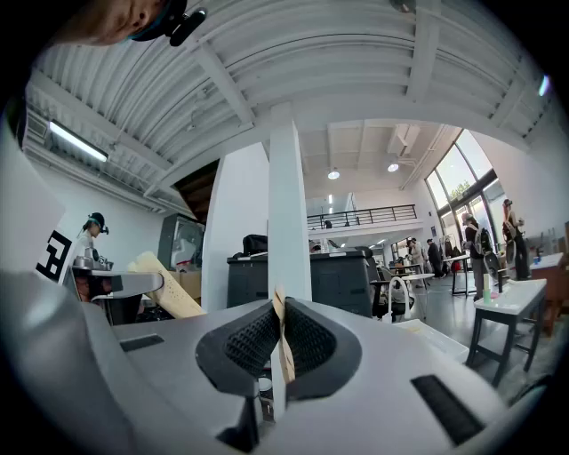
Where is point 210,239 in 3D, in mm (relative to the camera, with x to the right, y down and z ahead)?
(-742, 91, 1229)

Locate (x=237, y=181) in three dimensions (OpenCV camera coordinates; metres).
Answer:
(-0.662, -0.679, 1.759)

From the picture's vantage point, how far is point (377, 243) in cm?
637.6

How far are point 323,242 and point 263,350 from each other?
1.079 meters

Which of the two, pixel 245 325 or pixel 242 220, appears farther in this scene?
pixel 242 220

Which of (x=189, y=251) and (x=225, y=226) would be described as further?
(x=189, y=251)

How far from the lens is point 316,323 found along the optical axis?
0.068 metres

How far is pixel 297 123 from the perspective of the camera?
121.8 cm

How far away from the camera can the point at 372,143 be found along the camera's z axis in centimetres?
439.0

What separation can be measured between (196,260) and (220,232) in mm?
946

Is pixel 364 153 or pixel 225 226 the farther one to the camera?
pixel 364 153

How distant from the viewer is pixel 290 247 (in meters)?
0.719

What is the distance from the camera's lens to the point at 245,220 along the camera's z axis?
187.5cm

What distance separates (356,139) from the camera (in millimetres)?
4466

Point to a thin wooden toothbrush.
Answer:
(284, 348)

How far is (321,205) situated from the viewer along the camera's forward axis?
6.736 meters

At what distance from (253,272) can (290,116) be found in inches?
56.98

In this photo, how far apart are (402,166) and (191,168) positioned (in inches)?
302.54
